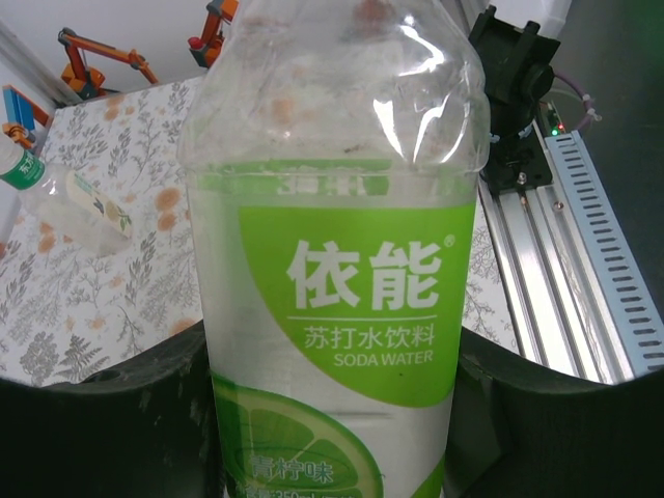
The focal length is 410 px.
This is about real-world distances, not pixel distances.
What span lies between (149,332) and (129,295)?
68 millimetres

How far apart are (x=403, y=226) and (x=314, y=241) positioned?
14mm

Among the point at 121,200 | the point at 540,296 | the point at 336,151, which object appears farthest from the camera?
the point at 121,200

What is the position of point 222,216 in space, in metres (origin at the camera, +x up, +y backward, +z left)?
(0.006, -0.070, 0.018)

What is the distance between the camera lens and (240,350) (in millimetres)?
75

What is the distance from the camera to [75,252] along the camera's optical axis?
1.939 feet

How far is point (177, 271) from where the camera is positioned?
0.535m

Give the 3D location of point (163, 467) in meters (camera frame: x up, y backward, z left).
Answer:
(-0.036, -0.067, 0.027)

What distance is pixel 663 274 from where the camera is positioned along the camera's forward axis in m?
0.402

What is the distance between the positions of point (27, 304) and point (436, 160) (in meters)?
0.674

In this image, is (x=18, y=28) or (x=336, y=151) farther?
(x=18, y=28)

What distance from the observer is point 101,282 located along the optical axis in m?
0.555

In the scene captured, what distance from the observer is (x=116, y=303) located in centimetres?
53.4

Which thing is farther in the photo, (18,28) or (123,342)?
(18,28)

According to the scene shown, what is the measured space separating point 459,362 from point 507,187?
43.7 cm

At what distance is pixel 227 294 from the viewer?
73 millimetres

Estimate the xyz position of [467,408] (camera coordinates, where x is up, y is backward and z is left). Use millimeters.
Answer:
(-32, -83, -28)

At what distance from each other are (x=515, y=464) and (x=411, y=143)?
0.055m

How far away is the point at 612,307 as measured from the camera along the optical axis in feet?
1.308

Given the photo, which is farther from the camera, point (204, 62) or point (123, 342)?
point (204, 62)

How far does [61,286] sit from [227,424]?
1.970 ft

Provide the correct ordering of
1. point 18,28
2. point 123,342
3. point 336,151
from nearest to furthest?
point 336,151, point 123,342, point 18,28

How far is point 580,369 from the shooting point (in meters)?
0.382
